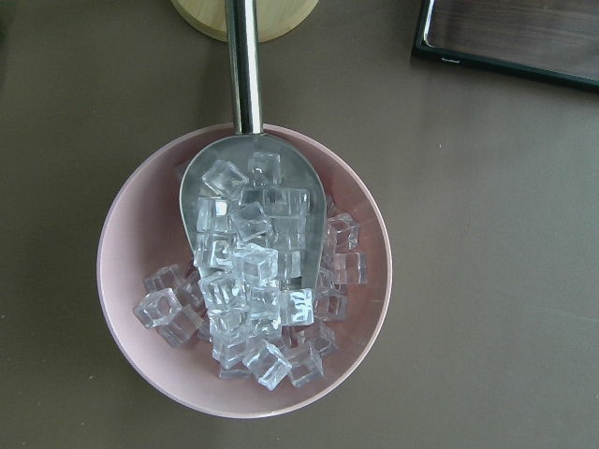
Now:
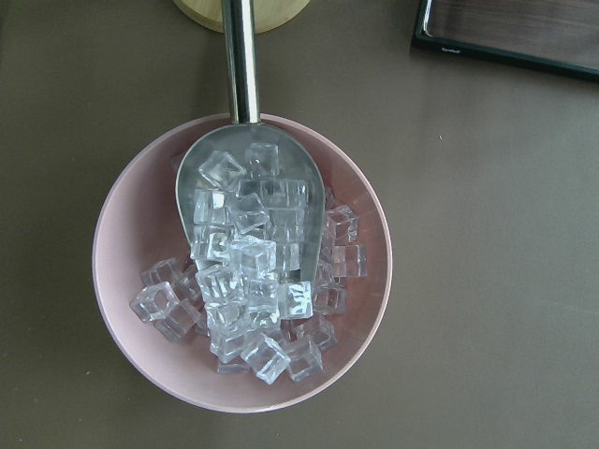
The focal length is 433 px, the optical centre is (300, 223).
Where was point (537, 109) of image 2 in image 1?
[536, 119]
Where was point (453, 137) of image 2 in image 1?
[453, 146]
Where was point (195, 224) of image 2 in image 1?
[198, 232]
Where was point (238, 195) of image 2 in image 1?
[240, 204]
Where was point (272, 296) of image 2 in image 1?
[274, 303]
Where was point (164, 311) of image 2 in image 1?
[167, 317]
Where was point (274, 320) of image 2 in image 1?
[276, 326]
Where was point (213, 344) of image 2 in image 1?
[215, 350]
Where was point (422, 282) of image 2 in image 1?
[422, 289]
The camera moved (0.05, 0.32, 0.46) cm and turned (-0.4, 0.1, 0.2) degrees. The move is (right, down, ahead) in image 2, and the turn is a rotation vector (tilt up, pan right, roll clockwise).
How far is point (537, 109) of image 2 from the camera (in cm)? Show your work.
Same point in image 1: (536, 119)
Lens distortion: small
Corrected for the turn = (536, 119) rotated by (0.4, -0.1, -0.2) degrees = (535, 115)
Shift in y = 115 - 109 = 6 px, too small to triangulate
Depth by eye ≈ 37.9 cm
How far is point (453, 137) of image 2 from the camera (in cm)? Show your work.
Same point in image 1: (453, 146)
Lens distortion: small
Corrected for the turn = (453, 146) rotated by (0.4, -0.1, -0.2) degrees = (452, 142)
Shift in y = 142 - 137 = 5 px, too small to triangulate
Depth by eye ≈ 38.0 cm
